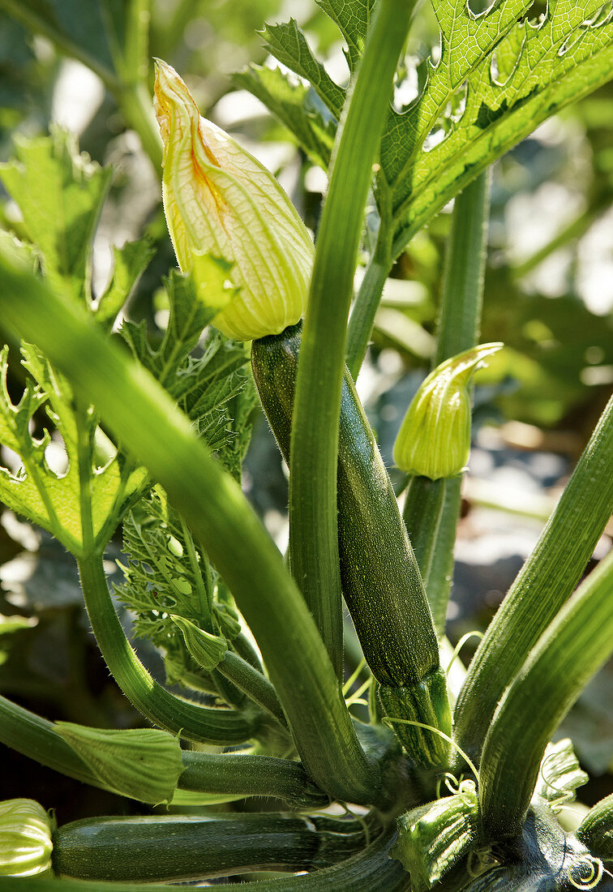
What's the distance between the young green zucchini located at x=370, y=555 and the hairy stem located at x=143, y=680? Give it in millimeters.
102
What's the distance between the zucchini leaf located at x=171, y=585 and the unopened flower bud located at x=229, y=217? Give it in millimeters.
147
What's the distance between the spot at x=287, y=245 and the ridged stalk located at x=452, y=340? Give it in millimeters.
195
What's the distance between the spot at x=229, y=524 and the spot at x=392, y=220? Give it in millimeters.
223
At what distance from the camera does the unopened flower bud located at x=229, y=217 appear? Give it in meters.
0.471
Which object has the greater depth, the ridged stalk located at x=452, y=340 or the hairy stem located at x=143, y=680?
ridged stalk
